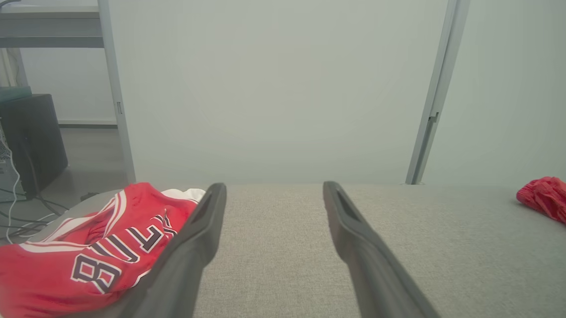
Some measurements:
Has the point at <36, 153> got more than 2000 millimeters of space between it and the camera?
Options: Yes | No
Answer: No
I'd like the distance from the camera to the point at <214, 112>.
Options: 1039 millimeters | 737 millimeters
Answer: 737 millimeters
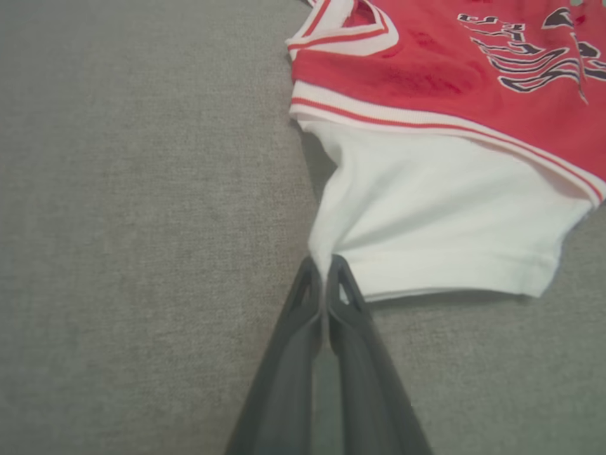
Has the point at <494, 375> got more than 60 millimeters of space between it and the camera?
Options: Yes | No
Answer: Yes
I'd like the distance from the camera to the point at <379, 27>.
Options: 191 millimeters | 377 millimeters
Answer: 191 millimeters
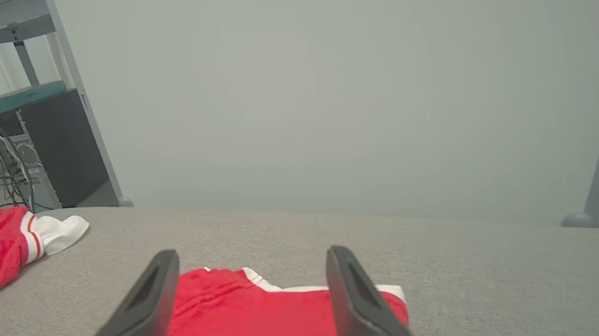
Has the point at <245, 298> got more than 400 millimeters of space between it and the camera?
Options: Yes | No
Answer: No
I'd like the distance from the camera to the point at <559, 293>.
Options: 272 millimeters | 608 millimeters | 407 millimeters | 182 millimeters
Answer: 272 millimeters
